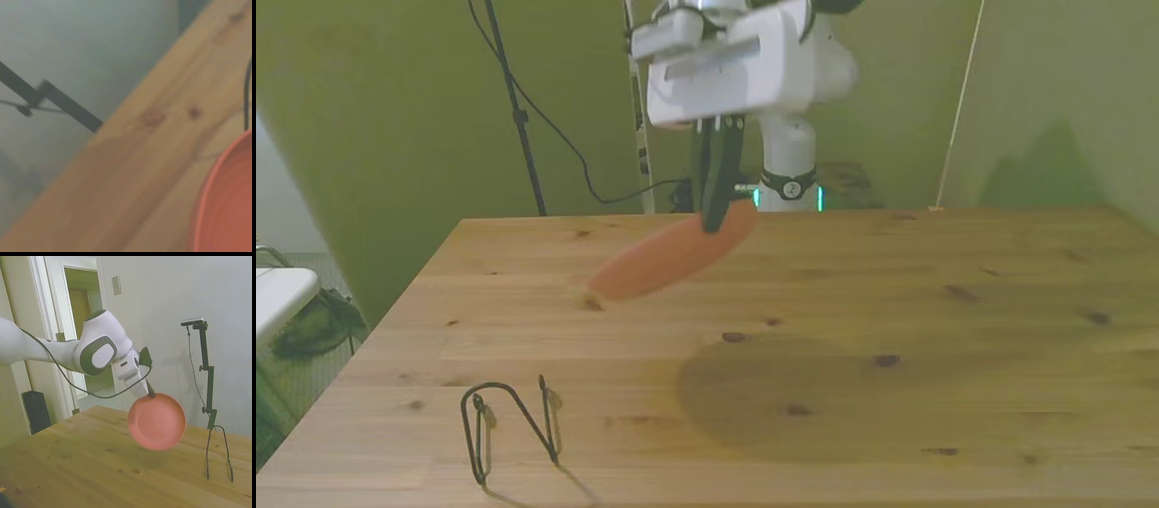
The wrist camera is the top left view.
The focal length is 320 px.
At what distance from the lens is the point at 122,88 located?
0.964 m

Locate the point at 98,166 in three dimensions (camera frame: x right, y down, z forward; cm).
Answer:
(-4.0, 5.9, 46.3)

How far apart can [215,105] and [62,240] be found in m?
0.276

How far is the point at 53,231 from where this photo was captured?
0.441 meters

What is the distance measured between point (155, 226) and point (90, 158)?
13.9 centimetres

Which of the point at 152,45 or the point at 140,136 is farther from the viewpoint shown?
the point at 152,45

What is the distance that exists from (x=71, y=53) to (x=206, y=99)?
0.411 m

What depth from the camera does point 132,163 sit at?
44.6cm

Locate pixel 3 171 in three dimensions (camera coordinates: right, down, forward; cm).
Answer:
(-30.3, 11.2, 80.1)

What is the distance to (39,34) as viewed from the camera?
0.676 m

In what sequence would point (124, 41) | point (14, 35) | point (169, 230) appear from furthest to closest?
point (124, 41) > point (14, 35) > point (169, 230)

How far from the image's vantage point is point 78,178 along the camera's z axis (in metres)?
0.466

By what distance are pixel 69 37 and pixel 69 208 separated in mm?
426

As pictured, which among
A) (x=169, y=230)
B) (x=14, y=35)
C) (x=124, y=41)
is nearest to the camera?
(x=169, y=230)

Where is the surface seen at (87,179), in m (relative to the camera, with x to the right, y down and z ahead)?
(-0.055, 0.077, 0.460)

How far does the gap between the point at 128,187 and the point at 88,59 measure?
46.1 cm

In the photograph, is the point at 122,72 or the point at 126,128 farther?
the point at 122,72

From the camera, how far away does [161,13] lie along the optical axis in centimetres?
90.4

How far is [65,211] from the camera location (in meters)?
0.449

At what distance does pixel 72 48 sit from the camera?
2.469ft

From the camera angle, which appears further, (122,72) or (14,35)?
(122,72)

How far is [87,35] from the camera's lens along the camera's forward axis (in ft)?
2.509

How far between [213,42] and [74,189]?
30.1 centimetres
